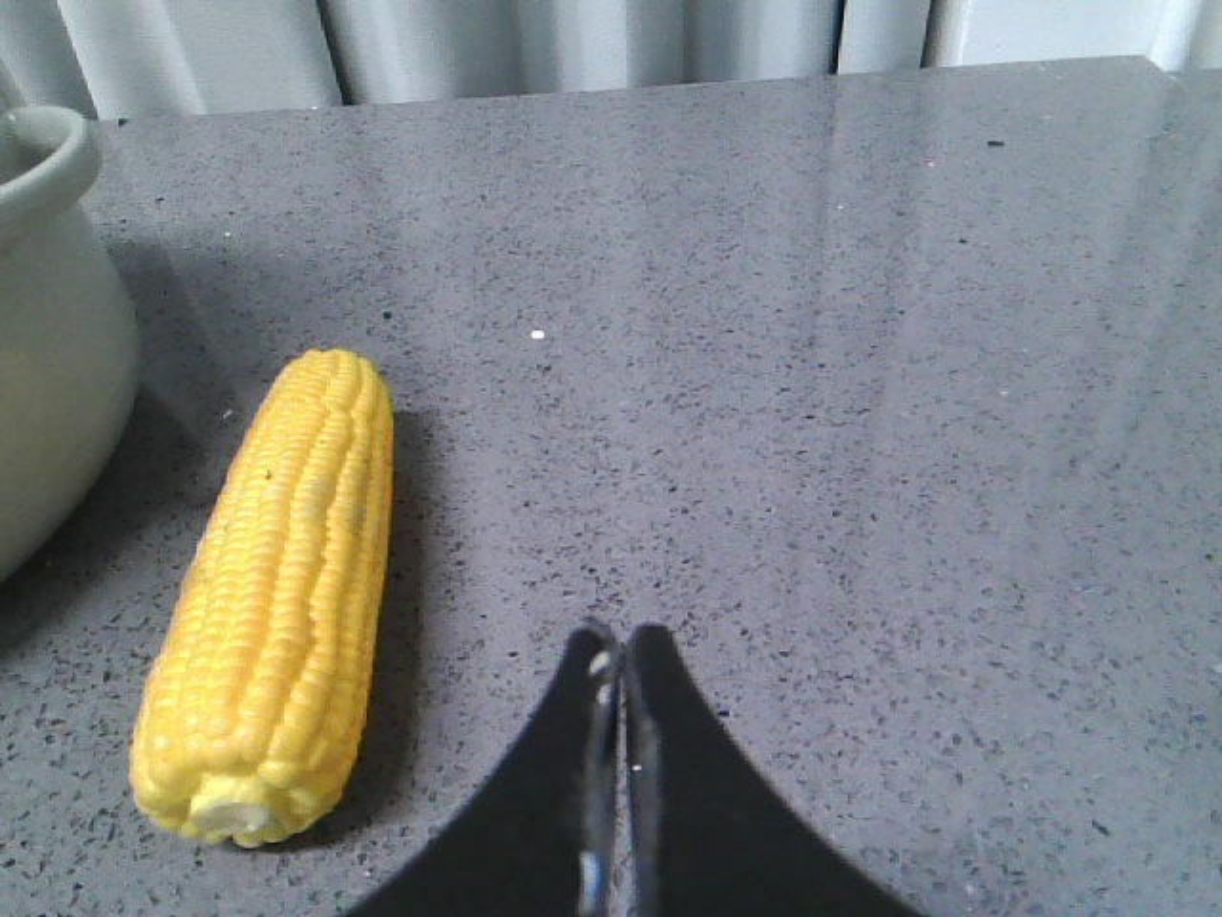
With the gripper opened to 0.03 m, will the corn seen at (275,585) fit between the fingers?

No.

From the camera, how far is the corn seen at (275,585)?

Approx. 225 mm.

